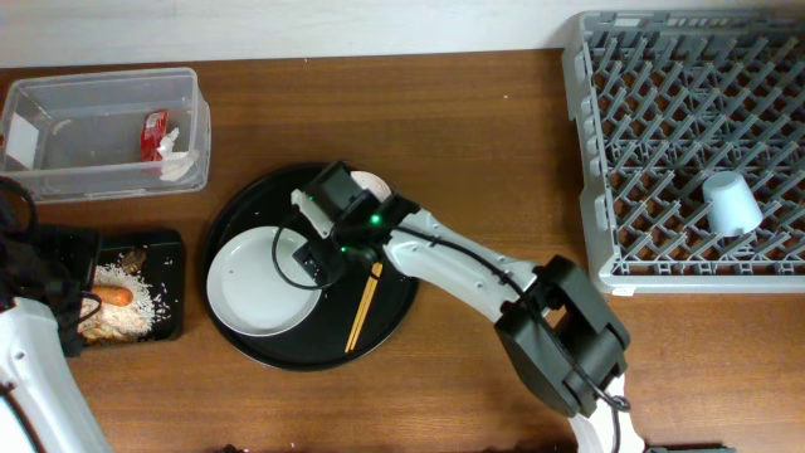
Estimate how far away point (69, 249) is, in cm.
60.5
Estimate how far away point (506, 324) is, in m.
0.483
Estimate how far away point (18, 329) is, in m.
0.412
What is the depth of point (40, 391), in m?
0.400
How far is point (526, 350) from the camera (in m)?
0.477
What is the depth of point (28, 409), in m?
0.394
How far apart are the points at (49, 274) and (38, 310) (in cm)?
5.7
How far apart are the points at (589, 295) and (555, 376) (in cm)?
7.7
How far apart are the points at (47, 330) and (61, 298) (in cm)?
12.8
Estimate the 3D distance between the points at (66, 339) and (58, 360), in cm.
18.0
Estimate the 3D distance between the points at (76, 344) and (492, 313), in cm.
44.5
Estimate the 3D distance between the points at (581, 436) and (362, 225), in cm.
33.0
